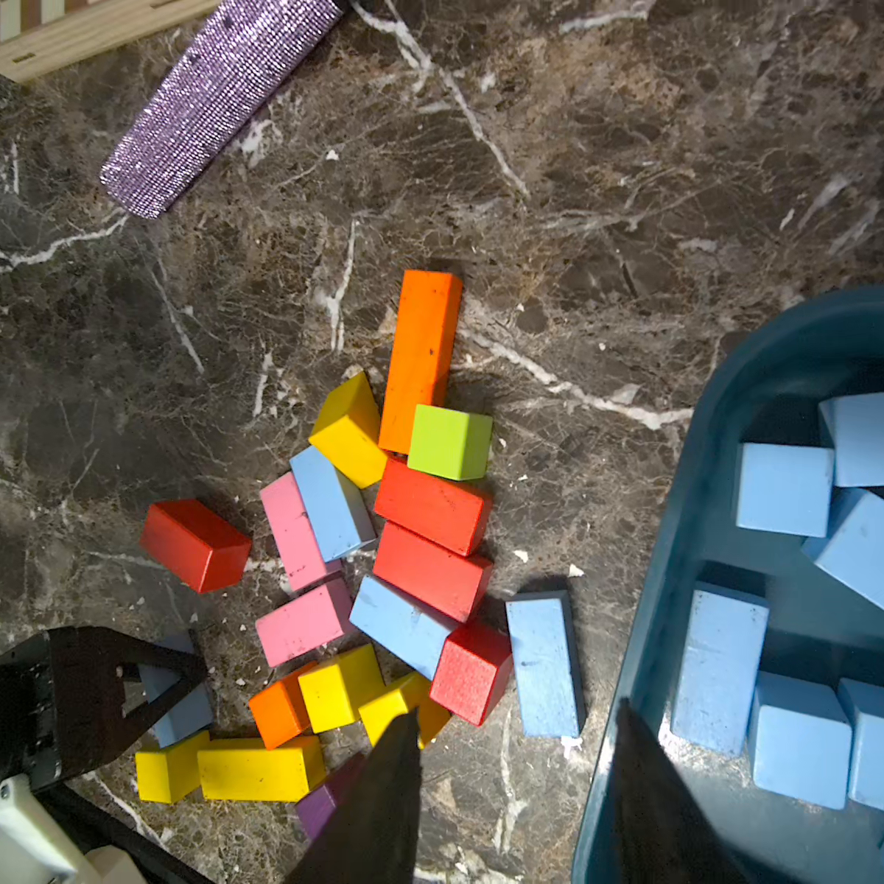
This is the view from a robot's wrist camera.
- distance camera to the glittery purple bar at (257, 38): 26.7cm
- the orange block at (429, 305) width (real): 3.1cm
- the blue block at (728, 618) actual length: 6.3cm
